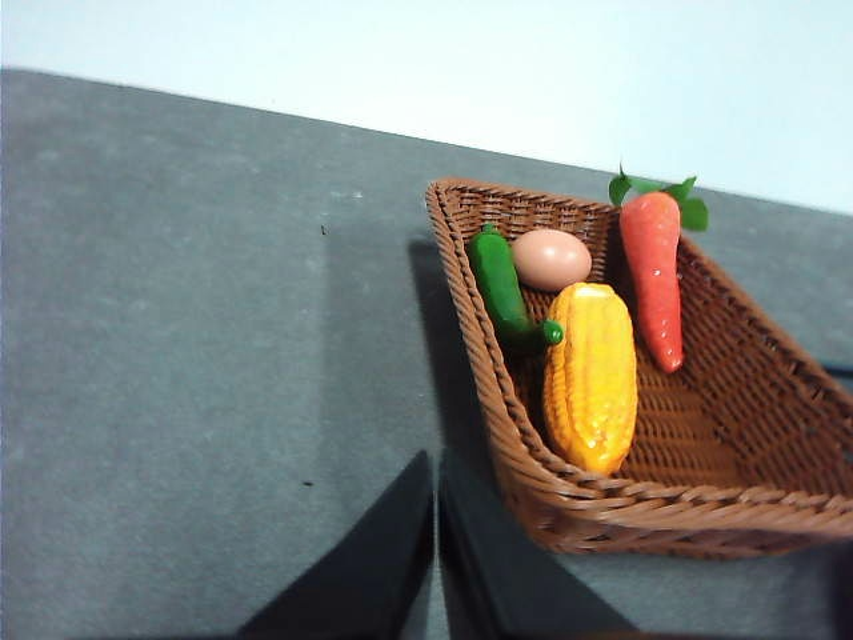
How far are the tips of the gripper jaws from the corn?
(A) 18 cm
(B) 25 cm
(A) 18 cm
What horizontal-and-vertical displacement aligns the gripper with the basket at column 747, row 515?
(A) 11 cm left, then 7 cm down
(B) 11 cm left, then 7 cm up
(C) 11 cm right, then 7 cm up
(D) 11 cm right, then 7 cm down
(D) 11 cm right, then 7 cm down
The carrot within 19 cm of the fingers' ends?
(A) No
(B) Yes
(A) No
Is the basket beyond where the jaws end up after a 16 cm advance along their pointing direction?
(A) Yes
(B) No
(B) No
